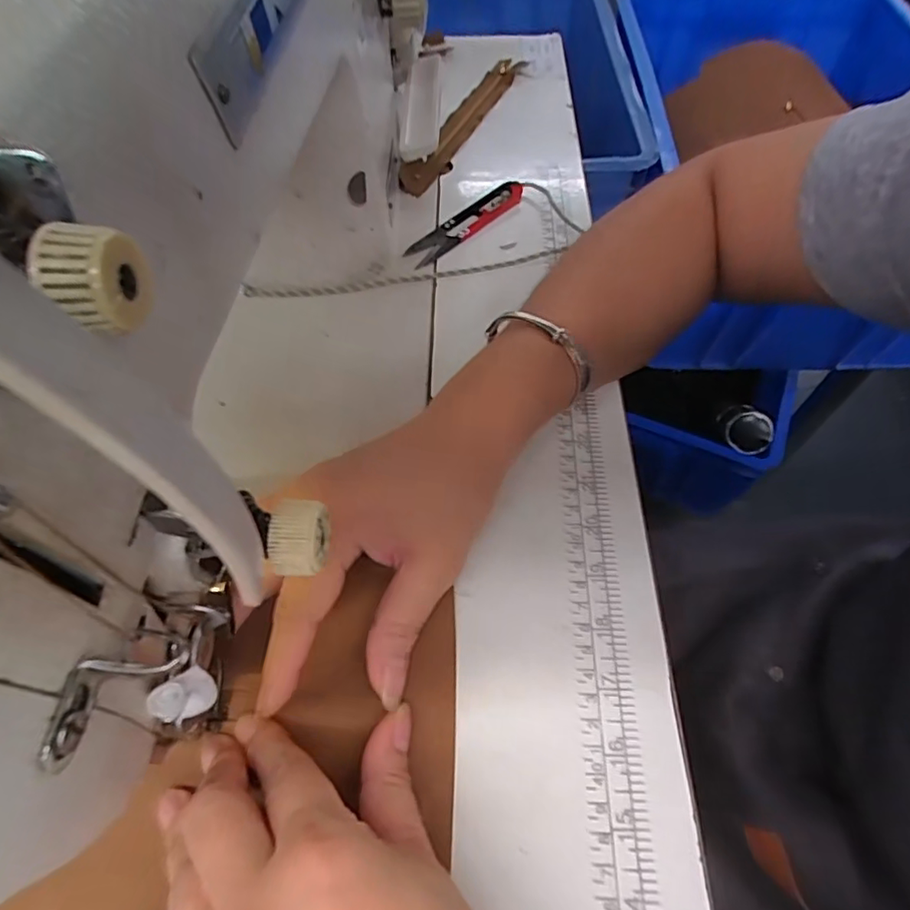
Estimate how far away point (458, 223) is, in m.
0.402
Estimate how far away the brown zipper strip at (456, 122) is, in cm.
47.4
